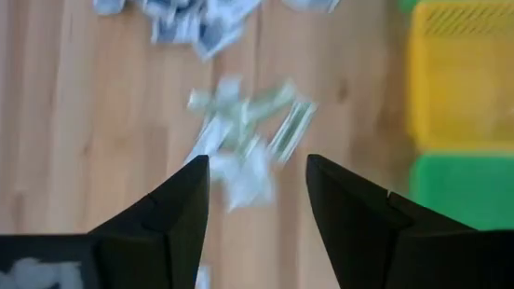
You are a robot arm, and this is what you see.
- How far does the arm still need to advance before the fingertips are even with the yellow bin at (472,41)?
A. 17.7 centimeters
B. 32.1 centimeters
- A.
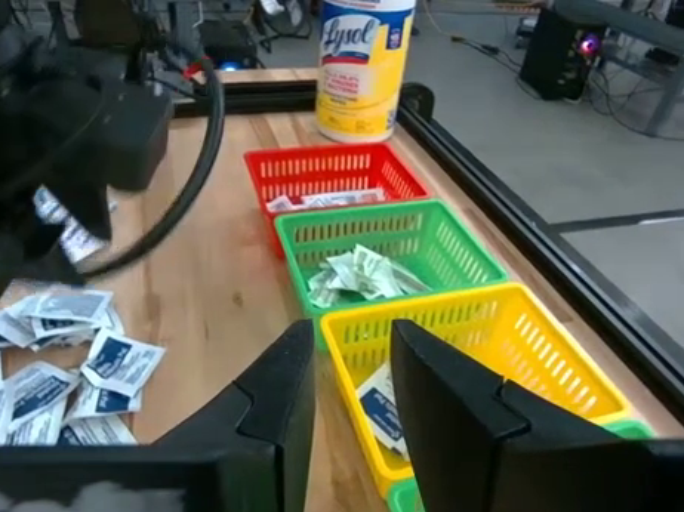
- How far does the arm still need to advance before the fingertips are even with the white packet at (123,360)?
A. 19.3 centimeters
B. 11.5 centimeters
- A.
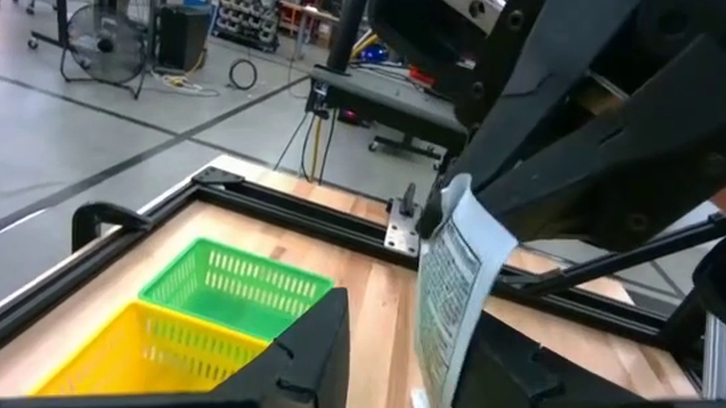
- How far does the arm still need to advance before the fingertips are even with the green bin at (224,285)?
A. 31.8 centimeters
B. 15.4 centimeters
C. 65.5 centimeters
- A.
